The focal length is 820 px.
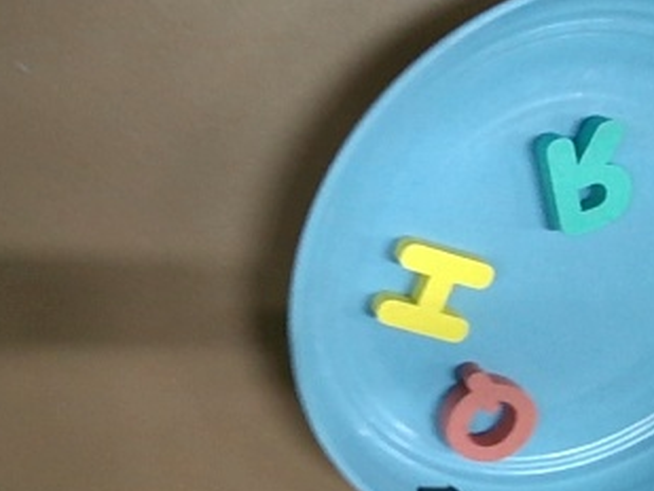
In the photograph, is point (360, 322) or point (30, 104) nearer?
point (30, 104)

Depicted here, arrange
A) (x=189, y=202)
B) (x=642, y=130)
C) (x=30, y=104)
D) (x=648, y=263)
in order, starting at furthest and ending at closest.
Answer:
(x=648, y=263)
(x=642, y=130)
(x=189, y=202)
(x=30, y=104)

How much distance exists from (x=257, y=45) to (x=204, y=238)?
0.061m

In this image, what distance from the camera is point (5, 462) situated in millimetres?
265

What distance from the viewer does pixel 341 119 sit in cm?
24.8

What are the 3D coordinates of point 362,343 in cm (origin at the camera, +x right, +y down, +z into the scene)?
(1.1, 3.2, 27.4)

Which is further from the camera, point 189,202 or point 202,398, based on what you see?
point 202,398

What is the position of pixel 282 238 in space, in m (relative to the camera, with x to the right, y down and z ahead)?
(-0.014, -0.002, 0.258)

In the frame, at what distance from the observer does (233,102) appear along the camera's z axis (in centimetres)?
23.8

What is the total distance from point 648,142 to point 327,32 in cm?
11.2

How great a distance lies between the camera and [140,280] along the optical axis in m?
0.252

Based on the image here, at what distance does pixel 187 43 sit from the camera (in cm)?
22.9

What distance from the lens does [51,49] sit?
8.66 inches

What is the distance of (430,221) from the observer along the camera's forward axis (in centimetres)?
26.5

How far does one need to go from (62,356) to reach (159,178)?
0.219 feet

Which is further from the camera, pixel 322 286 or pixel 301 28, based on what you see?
pixel 322 286

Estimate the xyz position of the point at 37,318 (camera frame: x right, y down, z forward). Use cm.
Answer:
(-9.1, 2.3, 24.9)

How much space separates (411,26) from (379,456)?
141 millimetres

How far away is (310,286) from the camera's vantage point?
0.809 feet

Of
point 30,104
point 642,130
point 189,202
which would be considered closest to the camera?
point 30,104

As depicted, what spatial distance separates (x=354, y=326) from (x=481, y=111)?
79 mm

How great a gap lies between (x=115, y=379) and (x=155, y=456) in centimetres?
3.3

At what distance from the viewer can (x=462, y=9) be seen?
244 mm
